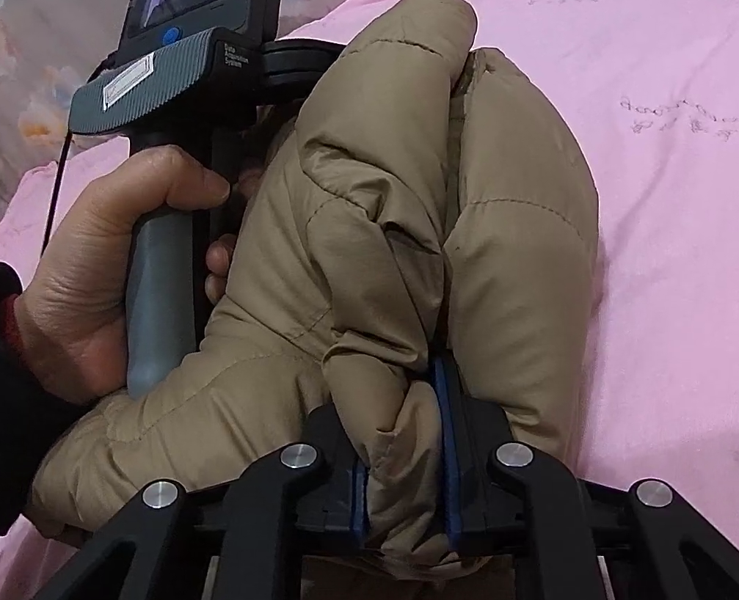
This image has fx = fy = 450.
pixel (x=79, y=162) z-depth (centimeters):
82
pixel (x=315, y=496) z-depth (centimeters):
8
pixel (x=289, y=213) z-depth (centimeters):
12
